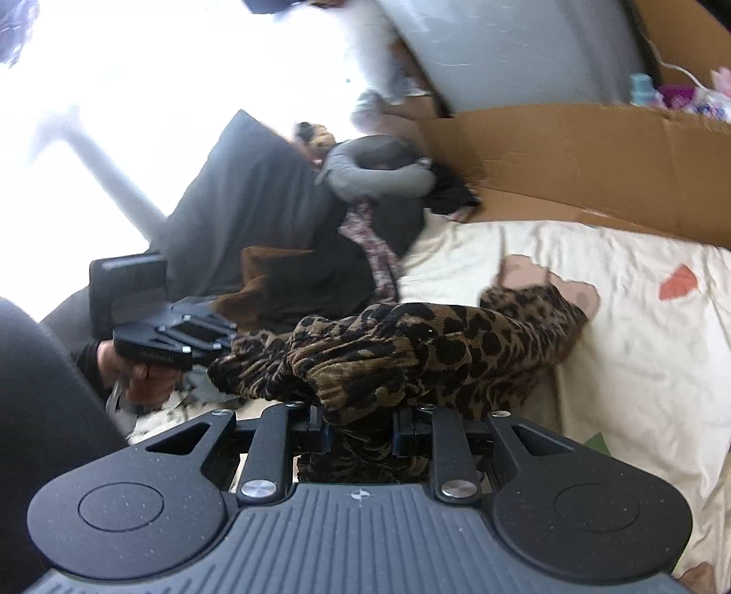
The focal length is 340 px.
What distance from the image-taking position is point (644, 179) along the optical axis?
374 mm

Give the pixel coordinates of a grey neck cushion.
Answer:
[375, 169]

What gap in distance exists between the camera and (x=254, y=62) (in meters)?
0.738

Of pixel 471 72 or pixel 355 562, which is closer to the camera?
pixel 355 562

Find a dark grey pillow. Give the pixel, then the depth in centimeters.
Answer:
(256, 192), 78.8 centimeters

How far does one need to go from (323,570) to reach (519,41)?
67.9 cm

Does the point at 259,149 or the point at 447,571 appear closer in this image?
the point at 447,571

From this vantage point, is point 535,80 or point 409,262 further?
point 409,262

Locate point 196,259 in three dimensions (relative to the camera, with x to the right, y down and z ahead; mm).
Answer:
(-452, -141, 798)

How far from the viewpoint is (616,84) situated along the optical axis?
36.1cm

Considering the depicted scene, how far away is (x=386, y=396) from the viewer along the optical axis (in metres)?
0.107

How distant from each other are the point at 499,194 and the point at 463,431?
2.546 ft

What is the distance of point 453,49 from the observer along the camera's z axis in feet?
1.719

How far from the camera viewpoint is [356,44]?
2.007ft

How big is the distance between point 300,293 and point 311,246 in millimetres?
164

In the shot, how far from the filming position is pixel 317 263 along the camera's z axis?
2.353 feet

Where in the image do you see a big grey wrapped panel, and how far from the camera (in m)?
[512,50], 0.432 m

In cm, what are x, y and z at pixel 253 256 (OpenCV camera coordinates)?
(-27.2, -13.3, 75.8)

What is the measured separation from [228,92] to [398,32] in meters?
0.493

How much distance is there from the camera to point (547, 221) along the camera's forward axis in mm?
567
